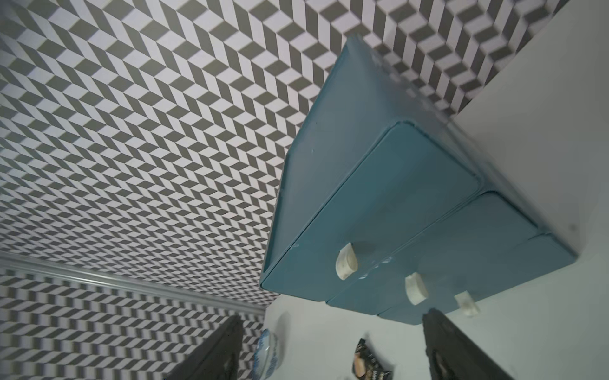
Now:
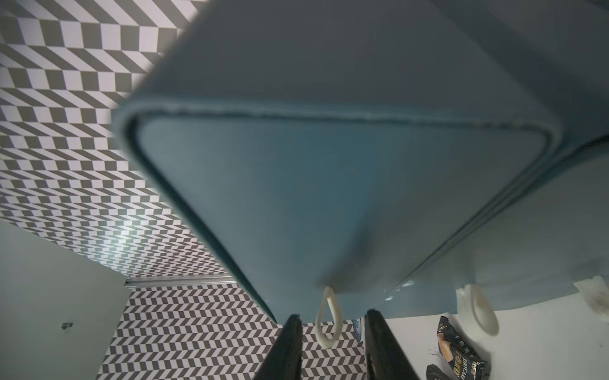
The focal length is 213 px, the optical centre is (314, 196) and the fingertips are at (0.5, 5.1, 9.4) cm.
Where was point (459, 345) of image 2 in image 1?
[371, 361]
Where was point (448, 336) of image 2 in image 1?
[363, 354]
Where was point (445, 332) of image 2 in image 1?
[362, 352]
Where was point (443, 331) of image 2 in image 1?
[360, 350]
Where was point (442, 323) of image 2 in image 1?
[360, 344]
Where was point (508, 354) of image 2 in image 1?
[406, 362]
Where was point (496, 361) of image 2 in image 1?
[397, 372]
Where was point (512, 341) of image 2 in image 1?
[412, 350]
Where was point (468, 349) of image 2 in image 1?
[377, 365]
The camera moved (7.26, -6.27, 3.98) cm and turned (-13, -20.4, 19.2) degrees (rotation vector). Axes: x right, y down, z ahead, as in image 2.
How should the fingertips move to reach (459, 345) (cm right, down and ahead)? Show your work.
Match in image 1: (371, 361)
Lens distortion: small
Corrected for the turn = (371, 361) rotated by (13, 20.4, -19.2) degrees = (500, 279)
Disparity in y = 279 − 345 = -66 px
Pixels from centre = 279 − 196 = 83 px
Depth = (focal length × move down − pixels from centre × move ahead) / disparity = (213 × (-6.27) − 83 × 3.98) / (-66) = (-1335.51 − 330.34) / (-66) = -1665.85 / (-66) = 25.2 cm
Right of the camera ≈ 17.0 cm
Down from the camera ≈ 16.4 cm
From the fingertips = (right, down, depth) − fingertips = (17.0, 16.4, 25.2) − (0.5, 5.1, 9.4) = (16.5, 11.3, 15.8) cm
Between the fingers? no
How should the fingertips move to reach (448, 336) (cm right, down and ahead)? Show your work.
Match in image 1: (363, 354)
Lens distortion: small
Corrected for the turn = (363, 354) rotated by (13, 20.4, -19.2) degrees = (488, 274)
Disparity in y = 274 − 336 = -62 px
Pixels from centre = 274 − 196 = 78 px
Depth = (focal length × move down − pixels from centre × move ahead) / disparity = (213 × (-6.27) − 78 × 3.98) / (-62) = (-1335.51 − 310.44) / (-62) = -1645.95 / (-62) = 26.5 cm
Right of the camera ≈ 16.5 cm
Down from the camera ≈ 16.2 cm
From the fingertips = (right, down, depth) − fingertips = (16.5, 16.2, 26.5) − (0.5, 5.1, 9.4) = (16.0, 11.1, 17.1) cm
Between the fingers? no
